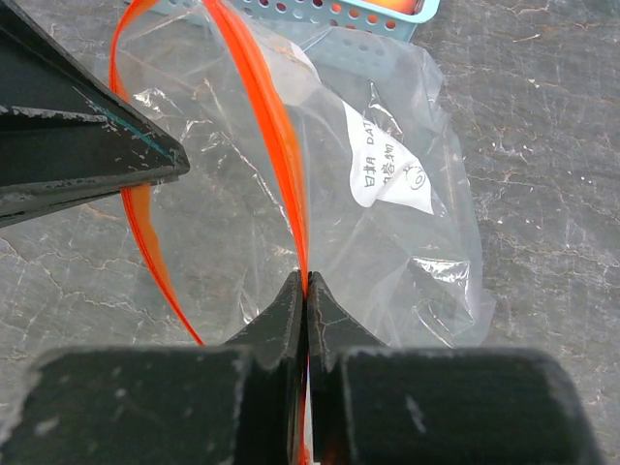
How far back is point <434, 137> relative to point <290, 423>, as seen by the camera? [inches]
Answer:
11.2 inches
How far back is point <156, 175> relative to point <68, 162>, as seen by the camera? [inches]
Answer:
1.1 inches
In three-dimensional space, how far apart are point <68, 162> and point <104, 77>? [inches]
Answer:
10.8 inches
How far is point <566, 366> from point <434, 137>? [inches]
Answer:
8.7 inches
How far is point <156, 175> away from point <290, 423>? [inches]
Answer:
4.3 inches
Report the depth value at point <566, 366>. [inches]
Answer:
11.9 inches
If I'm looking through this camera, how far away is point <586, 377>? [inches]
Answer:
11.8 inches
